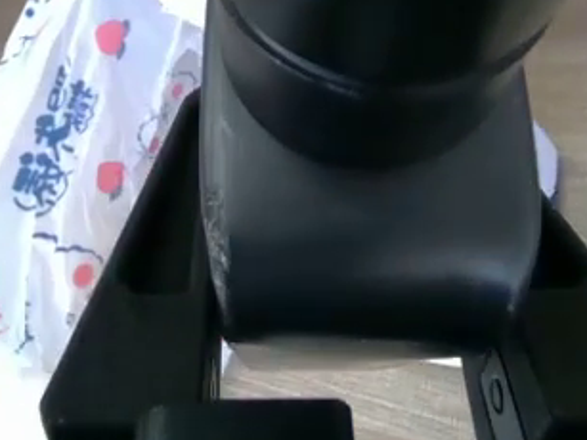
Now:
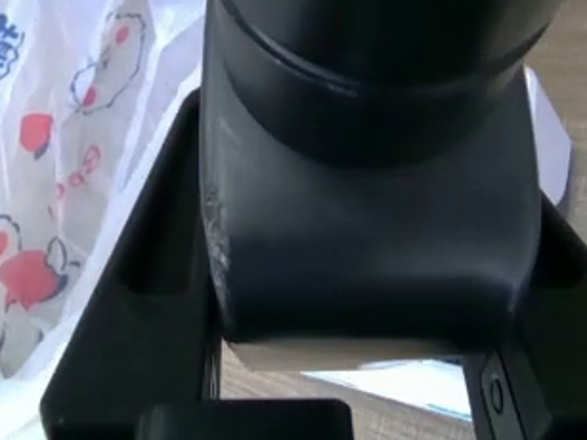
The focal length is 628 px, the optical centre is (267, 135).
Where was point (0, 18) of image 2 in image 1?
[79, 83]
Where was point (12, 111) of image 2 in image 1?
[90, 161]
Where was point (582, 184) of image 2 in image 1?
[568, 185]
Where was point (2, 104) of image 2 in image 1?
[82, 155]
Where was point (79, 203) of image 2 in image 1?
hidden
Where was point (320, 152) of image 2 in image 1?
on the gripper
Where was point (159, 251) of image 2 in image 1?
on the gripper
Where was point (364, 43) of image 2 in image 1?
on the gripper
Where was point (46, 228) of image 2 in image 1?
hidden
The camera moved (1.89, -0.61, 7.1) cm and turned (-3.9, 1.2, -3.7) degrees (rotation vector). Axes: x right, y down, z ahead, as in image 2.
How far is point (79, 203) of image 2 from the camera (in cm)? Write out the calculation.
Match in image 1: hidden, so can't triangulate
Depth by eye ≈ 38.3 cm
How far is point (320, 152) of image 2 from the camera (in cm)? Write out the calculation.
Match in image 1: it moves with the camera, so can't triangulate
Depth by eye ≈ 6.9 cm
